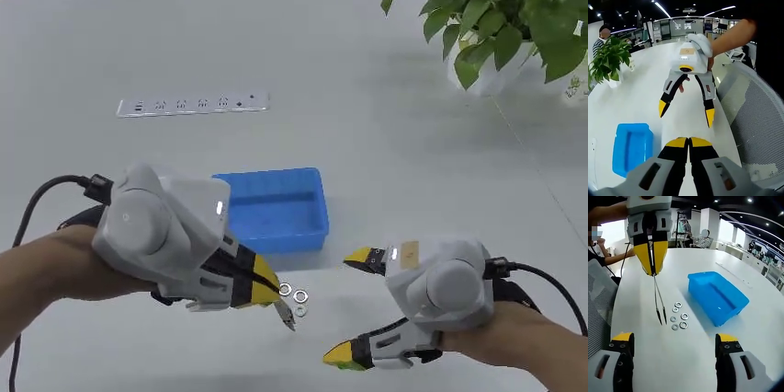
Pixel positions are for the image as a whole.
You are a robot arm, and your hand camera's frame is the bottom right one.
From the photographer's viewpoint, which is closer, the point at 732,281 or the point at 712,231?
the point at 732,281

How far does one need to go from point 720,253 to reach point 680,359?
3.295 ft

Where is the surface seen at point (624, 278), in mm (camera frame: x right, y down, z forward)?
(-267, -69, 302)

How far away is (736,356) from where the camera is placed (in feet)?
0.24

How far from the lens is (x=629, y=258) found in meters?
0.52

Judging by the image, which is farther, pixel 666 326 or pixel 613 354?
pixel 666 326

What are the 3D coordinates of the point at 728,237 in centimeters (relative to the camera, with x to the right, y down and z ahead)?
(286.9, -357.3, 419.3)

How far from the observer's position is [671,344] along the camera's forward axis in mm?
147

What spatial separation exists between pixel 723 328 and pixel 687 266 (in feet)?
1.15

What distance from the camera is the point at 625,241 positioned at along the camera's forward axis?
2.74 metres

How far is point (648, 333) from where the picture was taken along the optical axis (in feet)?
0.51

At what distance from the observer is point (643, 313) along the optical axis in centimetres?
19.2

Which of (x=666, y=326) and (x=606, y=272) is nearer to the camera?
(x=666, y=326)

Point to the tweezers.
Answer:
(664,312)

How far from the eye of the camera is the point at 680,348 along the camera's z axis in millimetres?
143

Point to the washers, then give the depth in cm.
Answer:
[685,316], 20.4 cm

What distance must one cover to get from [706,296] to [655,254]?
0.14 m

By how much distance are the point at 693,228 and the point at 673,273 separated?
178.24 inches

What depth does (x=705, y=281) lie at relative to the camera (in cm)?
29.8
